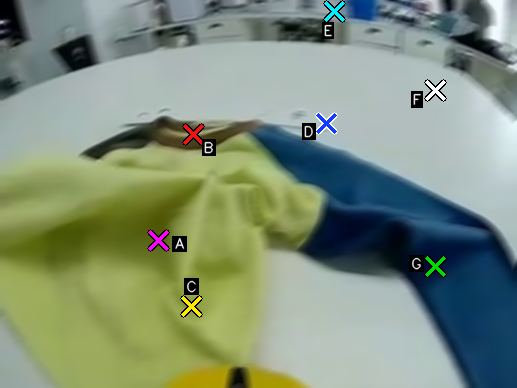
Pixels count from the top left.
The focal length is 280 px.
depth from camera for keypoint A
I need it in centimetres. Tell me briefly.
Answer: About 16.6 centimetres.
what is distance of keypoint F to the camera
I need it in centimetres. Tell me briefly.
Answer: About 48.1 centimetres.
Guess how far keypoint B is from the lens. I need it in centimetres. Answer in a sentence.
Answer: Its depth is about 32.1 centimetres.
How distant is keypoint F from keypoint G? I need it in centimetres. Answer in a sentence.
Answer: It's about 47.5 centimetres.
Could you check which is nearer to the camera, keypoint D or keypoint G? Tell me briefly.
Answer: Keypoint G, I think.
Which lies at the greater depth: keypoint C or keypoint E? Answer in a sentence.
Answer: My answer is keypoint E.
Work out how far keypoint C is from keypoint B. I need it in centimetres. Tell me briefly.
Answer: About 22.8 centimetres apart.
